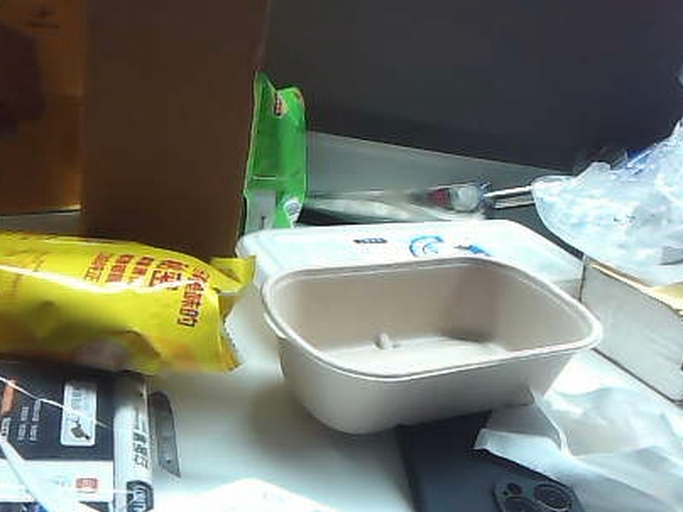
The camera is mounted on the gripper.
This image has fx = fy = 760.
Pick the nearer of the surface at (616,4) and the phone at (496,501). Reply in plain English. The phone at (496,501) is closer.
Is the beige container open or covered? The beige container is open, with no lid on it.
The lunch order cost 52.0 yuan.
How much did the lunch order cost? 52.0 yuan
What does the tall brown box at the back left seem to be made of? It seems to be made of cardboard.
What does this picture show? It shows a cluttered white desk with a beige takeaway container, a yellow snack bag, a dark phone, a cardboard box and some crumpled plastic.
